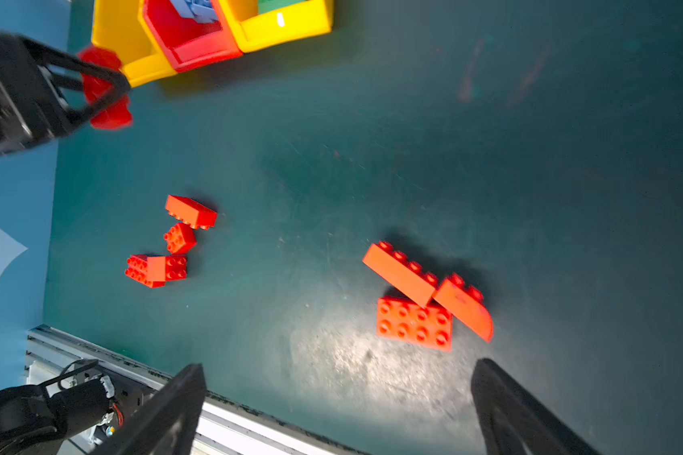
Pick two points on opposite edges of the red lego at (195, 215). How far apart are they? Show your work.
Real size ~ 7.2 cm
Opposite edges: (167, 200), (213, 225)
Apparent size = sqrt((213 - 167)**2 + (225 - 200)**2) = 52 px
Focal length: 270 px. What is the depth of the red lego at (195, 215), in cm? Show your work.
Distance from the camera = focal length * real size / apparent size = 270 * 7.2 / 52 = 37.4 cm
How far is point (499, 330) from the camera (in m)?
0.228
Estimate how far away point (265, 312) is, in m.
0.327
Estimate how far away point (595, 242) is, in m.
0.205
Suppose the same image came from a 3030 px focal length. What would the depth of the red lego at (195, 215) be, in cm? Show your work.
Distance from the camera = focal length * real size / apparent size = 3030 * 7.2 / 52 = 419.5 cm
